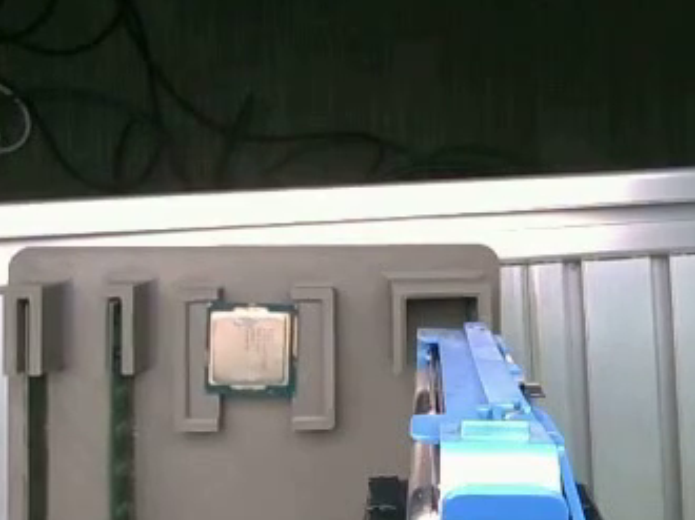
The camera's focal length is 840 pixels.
> Is the processor chip's width bigger than 0.018 m? (yes/no)
Yes.
